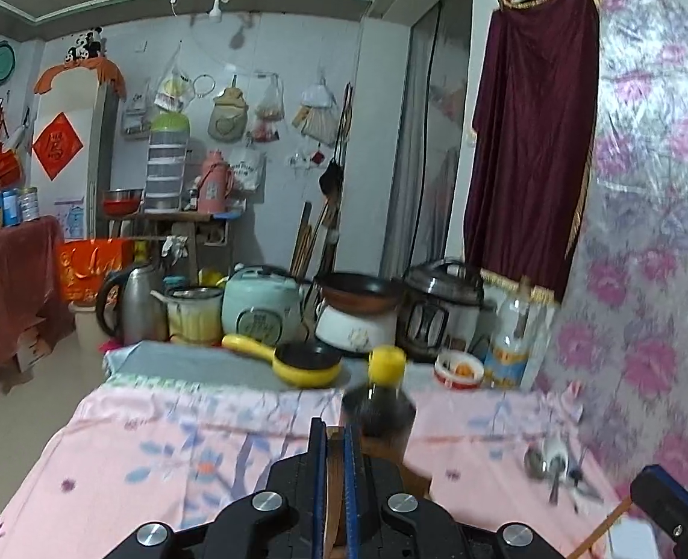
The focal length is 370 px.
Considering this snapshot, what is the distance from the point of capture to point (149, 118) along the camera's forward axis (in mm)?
2093

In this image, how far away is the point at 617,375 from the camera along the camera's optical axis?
56.6 centimetres

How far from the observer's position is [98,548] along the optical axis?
28.1cm

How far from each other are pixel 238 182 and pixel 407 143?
3.603 feet

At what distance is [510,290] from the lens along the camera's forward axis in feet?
3.115

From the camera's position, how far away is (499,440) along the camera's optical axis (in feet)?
2.041

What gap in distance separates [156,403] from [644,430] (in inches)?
35.61

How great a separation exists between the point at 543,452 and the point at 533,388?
0.921ft

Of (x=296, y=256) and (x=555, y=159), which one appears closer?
(x=555, y=159)

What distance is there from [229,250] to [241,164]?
0.567 m

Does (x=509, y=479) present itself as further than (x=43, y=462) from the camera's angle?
Yes

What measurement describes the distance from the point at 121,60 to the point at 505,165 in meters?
2.592

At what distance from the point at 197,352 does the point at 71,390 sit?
3.699 feet

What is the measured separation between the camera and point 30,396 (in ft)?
4.022

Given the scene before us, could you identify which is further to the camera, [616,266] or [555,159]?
[555,159]

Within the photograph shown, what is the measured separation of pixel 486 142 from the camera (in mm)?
1087

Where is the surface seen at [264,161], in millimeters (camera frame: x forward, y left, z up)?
(2347, 515, 795)

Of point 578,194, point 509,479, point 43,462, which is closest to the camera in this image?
point 43,462

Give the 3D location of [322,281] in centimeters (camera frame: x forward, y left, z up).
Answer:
(99.1, 5.8, -0.4)

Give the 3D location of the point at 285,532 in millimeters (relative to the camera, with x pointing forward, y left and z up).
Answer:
(65, 13, -54)

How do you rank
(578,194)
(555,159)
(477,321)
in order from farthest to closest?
(477,321), (555,159), (578,194)

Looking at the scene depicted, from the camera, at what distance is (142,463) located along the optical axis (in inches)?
17.60

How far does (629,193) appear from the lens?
0.550m
